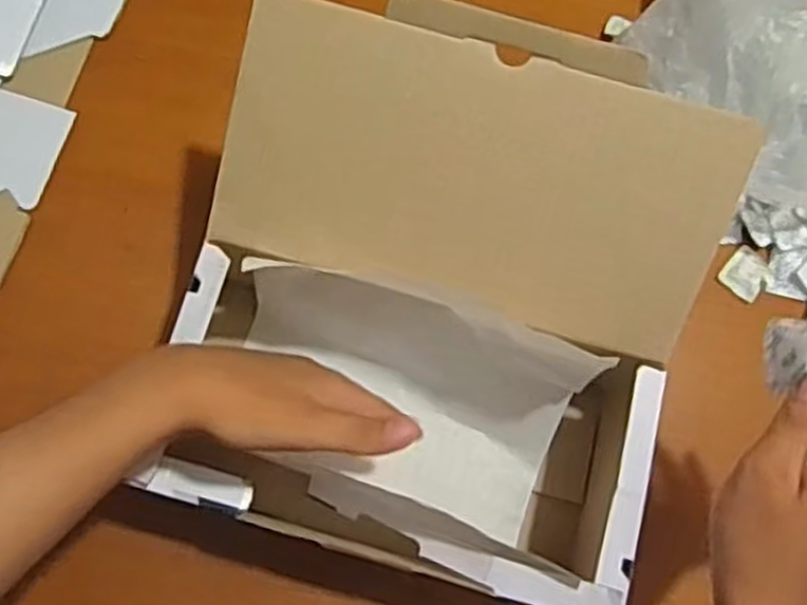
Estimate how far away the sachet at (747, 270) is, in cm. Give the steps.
Edge pixels: (764, 250), (730, 292)
Physical span ≈ 3.9 cm
Span in pixels = √((764 - 730)² + (292 - 250)²) = 54 px
Focal length ≈ 820 px
Depth = focal length × physical span / span in pixels = 820 × 3.9 / 54 = 59.2 cm
